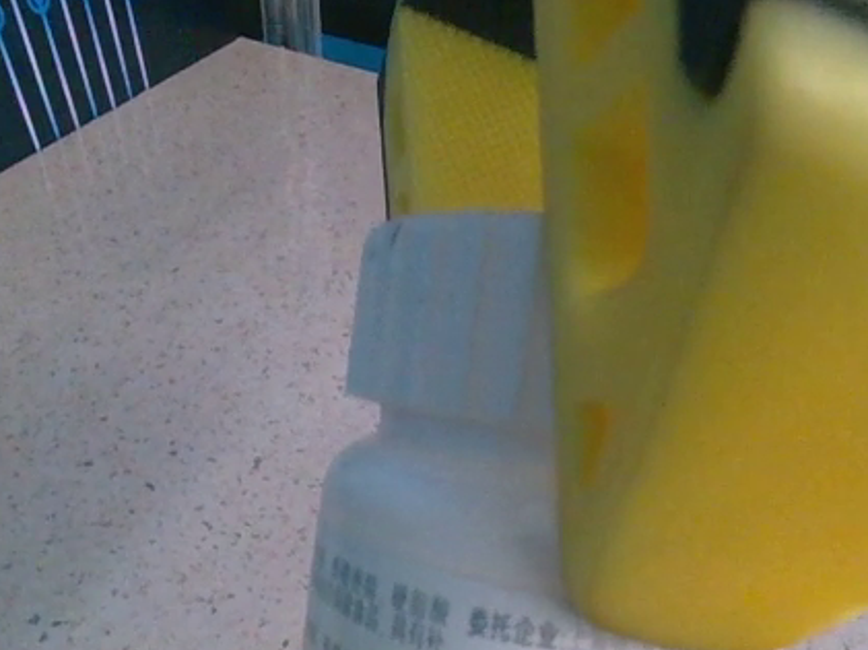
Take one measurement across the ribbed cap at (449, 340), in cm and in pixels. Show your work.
True size: about 1.5 cm
Edge pixels: (449, 213), (449, 415)
Size in pixels = 415 - 213 = 202 px
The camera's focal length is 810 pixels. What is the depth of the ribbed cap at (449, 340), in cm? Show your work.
Depth = focal length * true size / size in pixels = 810 * 1.5 / 202 = 6.0 cm
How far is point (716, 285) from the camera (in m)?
0.035
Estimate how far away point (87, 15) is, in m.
0.538
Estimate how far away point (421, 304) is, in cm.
6.1
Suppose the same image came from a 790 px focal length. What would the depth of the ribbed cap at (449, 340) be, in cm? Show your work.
Depth = focal length * true size / size in pixels = 790 * 1.5 / 202 = 5.9 cm
